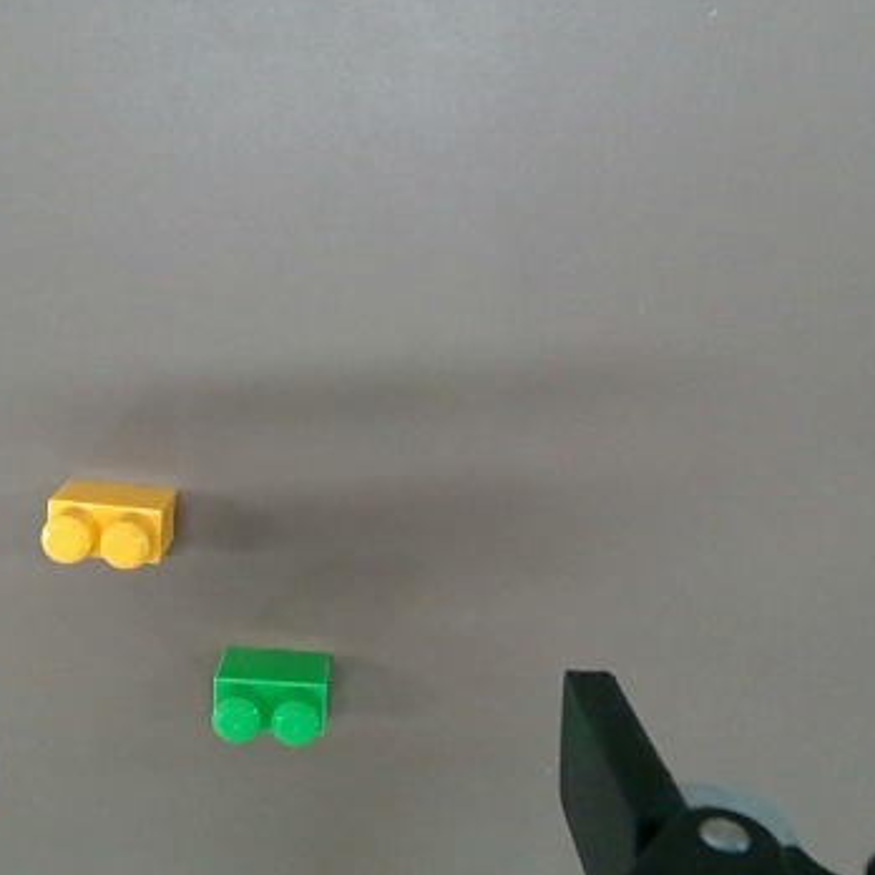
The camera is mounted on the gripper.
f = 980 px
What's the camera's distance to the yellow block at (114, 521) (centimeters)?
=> ~51.6 centimeters
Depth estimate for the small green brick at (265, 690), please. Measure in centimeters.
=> ~53.3 centimeters
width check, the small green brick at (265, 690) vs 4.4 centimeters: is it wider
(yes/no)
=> yes
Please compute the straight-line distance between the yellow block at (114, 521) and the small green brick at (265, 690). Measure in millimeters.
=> ~125 millimeters
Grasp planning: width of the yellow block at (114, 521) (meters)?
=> ~0.065 meters
